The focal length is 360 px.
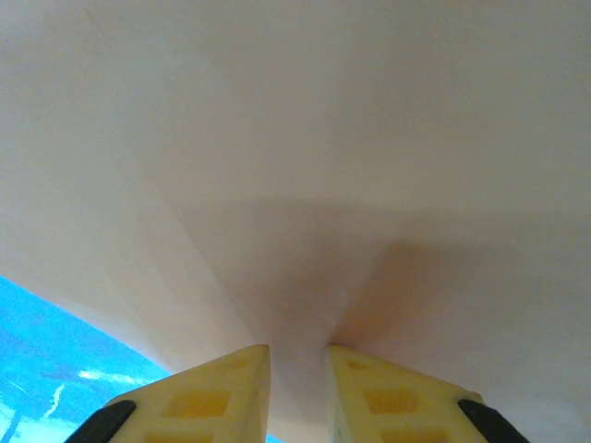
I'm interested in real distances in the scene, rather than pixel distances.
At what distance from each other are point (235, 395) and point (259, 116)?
0.165ft

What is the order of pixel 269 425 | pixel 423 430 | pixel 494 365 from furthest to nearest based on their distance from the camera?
pixel 269 425, pixel 494 365, pixel 423 430

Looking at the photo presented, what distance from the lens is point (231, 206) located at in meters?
0.074

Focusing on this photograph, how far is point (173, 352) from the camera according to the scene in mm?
105

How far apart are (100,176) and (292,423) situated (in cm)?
8.9

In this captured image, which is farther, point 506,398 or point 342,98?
point 506,398

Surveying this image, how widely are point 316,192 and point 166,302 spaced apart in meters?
0.052

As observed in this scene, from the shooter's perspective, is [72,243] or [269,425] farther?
[269,425]

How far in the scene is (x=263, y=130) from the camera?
64 millimetres

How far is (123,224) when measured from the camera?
83mm

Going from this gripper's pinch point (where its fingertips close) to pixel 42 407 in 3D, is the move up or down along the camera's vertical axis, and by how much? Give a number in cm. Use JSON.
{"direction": "down", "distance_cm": 3.9}

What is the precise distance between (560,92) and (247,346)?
0.085m

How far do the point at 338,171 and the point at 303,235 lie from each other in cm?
1.6

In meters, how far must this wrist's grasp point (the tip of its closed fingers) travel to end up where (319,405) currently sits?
0.020

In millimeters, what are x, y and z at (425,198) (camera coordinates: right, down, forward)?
(23, -5, 64)

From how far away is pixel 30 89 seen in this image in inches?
2.73

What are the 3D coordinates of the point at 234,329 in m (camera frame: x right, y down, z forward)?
(-0.016, 0.027, 0.094)

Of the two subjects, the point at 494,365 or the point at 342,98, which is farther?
the point at 494,365

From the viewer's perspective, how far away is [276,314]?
8.8 centimetres

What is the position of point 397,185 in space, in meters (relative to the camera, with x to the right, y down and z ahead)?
(0.018, -0.007, 0.064)

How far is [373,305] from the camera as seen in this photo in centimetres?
8.0

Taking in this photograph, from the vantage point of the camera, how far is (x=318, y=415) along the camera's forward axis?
0.107 meters

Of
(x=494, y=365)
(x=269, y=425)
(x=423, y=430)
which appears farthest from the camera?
(x=269, y=425)

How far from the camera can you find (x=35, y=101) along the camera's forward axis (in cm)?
7.0

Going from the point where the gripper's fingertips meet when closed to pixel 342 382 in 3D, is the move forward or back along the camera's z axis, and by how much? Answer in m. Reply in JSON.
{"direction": "back", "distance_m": 0.023}

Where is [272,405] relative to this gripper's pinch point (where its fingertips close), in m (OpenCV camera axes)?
(-0.007, 0.019, 0.015)

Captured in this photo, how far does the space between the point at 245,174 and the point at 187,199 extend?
15 millimetres
